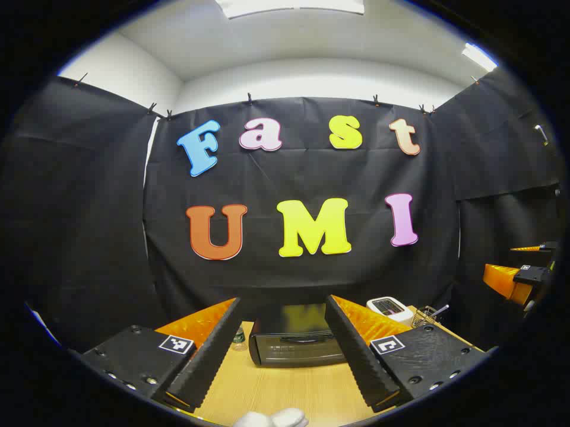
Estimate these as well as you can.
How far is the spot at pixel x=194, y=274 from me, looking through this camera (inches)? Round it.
The depth is 31 in.
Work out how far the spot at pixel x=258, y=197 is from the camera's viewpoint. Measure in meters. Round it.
Roughly 0.85 m from the viewpoint.
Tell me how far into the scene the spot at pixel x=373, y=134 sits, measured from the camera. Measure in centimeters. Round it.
About 88 cm.
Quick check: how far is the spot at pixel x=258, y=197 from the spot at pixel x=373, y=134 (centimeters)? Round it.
Just about 74 cm.
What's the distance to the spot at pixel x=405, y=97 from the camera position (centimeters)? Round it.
Somewhere near 94 cm.
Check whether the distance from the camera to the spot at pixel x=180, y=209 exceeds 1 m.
Nope.
